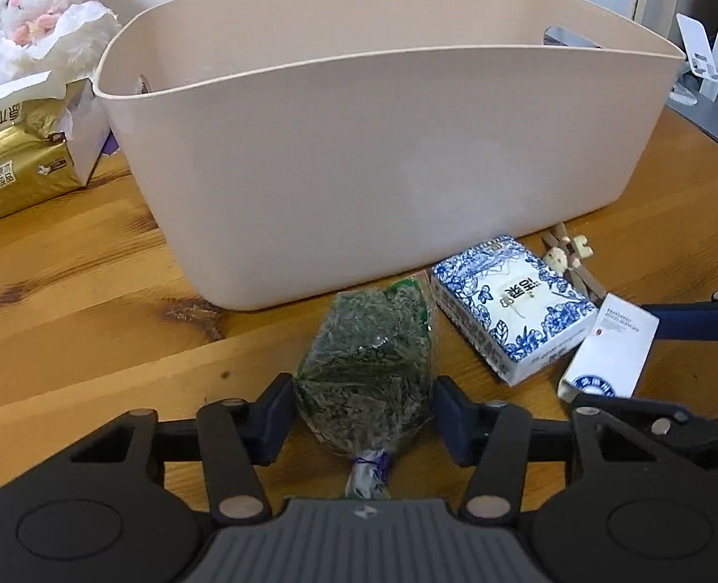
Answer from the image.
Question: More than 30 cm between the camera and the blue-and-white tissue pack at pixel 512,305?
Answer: Nope

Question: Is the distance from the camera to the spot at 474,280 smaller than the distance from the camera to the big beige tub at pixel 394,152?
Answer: Nope

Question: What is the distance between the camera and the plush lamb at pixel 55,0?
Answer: Roughly 23.9 cm

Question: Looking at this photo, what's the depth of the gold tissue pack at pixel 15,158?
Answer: Roughly 23.9 cm

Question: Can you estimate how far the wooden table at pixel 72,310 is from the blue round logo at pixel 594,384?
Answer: Roughly 26.8 cm

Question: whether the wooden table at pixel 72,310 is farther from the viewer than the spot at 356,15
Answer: Nope

